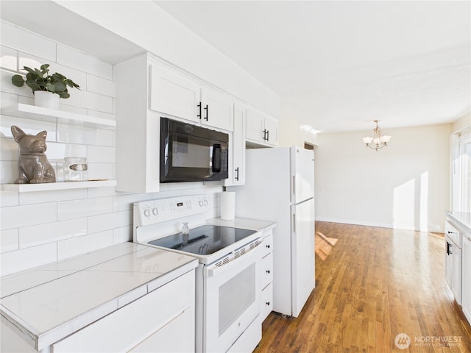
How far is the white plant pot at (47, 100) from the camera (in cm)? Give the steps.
Edge pixels: (34, 97), (59, 101)
Actual span ≈ 12.8 cm
Apparent span = √((59 - 34)² + (101 - 97)²) = 25 px
Focal length ≈ 250 px
Depth = focal length × actual span / apparent span = 250 × 12.8 / 25 = 128.0 cm
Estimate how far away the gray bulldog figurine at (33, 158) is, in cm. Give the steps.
Edge pixels: (17, 126), (17, 184)
Actual span ≈ 26.8 cm
Apparent span = 184 - 126 = 58 px
Depth = focal length × actual span / apparent span = 250 × 26.8 / 58 = 115.5 cm
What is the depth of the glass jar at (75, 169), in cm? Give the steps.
Edge pixels: (75, 156), (75, 181)
Actual span ≈ 13.0 cm
Apparent span = 181 - 156 = 25 px
Depth = focal length × actual span / apparent span = 250 × 13.0 / 25 = 130.0 cm
